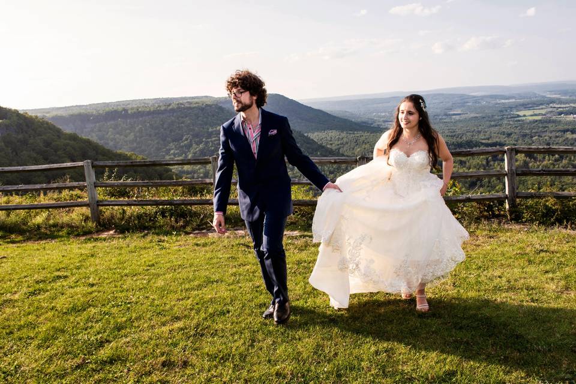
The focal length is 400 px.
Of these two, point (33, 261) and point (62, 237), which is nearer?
point (33, 261)

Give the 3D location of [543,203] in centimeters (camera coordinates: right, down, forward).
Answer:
(479, 22, 745)

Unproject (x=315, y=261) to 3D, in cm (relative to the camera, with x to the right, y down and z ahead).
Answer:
(38, 98, 559)

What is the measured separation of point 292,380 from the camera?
9.86 ft

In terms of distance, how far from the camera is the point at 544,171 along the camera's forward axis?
24.4 ft

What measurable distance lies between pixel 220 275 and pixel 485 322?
307 cm

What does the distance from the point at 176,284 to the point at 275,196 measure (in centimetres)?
209

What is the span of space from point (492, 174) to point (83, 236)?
792 cm

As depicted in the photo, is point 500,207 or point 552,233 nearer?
point 552,233

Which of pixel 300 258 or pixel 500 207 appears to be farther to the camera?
pixel 500 207

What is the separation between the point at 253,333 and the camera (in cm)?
367

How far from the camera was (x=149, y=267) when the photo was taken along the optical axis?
5.53 meters

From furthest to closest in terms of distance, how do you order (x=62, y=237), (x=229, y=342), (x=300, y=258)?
(x=62, y=237), (x=300, y=258), (x=229, y=342)

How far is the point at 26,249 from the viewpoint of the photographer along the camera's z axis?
6.75 metres

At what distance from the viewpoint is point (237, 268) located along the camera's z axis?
5.39m

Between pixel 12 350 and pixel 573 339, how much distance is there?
4.84 m

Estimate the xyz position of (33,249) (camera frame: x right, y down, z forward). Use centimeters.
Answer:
(-431, 97, 671)

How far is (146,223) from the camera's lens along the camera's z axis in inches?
313

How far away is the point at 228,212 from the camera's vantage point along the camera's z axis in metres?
8.17

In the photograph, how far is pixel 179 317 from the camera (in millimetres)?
4020

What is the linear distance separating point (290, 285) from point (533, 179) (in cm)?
2296

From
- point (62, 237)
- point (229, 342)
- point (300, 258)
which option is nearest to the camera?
point (229, 342)

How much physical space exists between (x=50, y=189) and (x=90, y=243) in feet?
9.20
